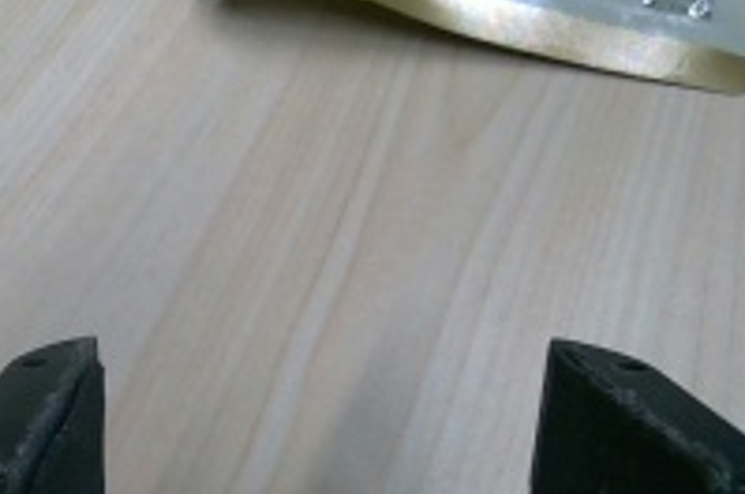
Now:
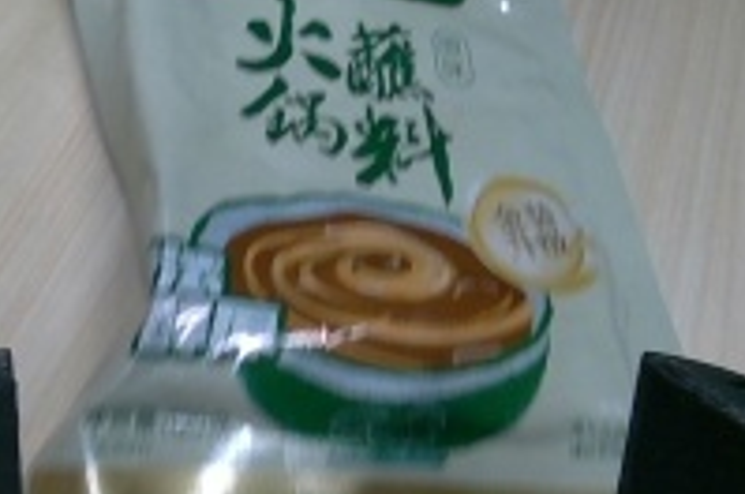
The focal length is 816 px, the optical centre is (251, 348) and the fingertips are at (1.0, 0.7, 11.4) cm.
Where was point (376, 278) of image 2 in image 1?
out of view
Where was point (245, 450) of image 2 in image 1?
out of view
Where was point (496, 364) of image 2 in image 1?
out of view
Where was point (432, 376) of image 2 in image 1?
out of view
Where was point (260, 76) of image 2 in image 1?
out of view
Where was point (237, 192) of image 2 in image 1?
out of view
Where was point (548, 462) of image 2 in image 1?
[628, 10]
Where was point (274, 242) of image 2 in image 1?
out of view
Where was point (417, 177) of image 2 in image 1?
out of view
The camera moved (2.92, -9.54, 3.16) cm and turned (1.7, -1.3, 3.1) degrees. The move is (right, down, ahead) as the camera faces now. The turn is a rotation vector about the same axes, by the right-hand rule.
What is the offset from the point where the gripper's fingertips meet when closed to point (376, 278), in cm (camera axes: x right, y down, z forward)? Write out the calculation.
In image 1: out of view, so can't triangulate
Estimated depth ≈ 14.9 cm
Right of the camera = (x - centre x) * depth / focal length = (376 - 251) * 14.9 / 816 = 2.3 cm
Down from the camera = (y - centre y) * depth / focal length = (278 - 348) * 14.9 / 816 = -1.3 cm
Offset = (right, down, depth) - fingertips = (2.3, -1.3, 14.9) - (1.0, 0.7, 11.4) = (1.3, -2.0, 3.5) cm
If I closed now, would that point be between the fingertips? no
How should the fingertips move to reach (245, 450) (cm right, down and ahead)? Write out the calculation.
In image 1: out of view, so can't triangulate
Estimated depth ≈ 13.5 cm
Right of the camera = (x - centre x) * depth / focal length = (245 - 251) * 13.5 / 816 = -0.1 cm
Down from the camera = (y - centre y) * depth / focal length = (450 - 348) * 13.5 / 816 = 1.7 cm
Offset = (right, down, depth) - fingertips = (-0.1, 1.7, 13.5) - (1.0, 0.7, 11.4) = (-1.1, 1.0, 2.1) cm
If I closed now, would that point be between the fingertips? no
